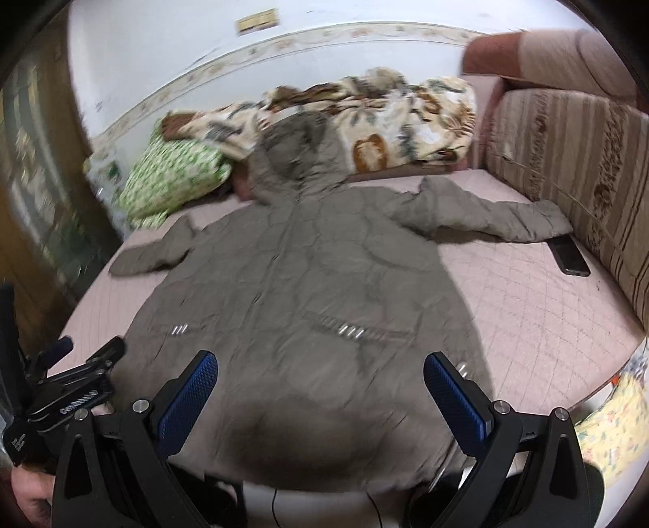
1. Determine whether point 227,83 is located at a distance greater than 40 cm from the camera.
Yes
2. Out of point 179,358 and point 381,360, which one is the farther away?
point 179,358
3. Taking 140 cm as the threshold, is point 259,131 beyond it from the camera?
No
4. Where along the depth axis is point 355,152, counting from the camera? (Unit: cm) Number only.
66.1
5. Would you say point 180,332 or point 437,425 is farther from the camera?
point 180,332
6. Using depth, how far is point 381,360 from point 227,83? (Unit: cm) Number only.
112.3
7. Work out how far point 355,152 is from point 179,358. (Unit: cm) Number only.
67.3
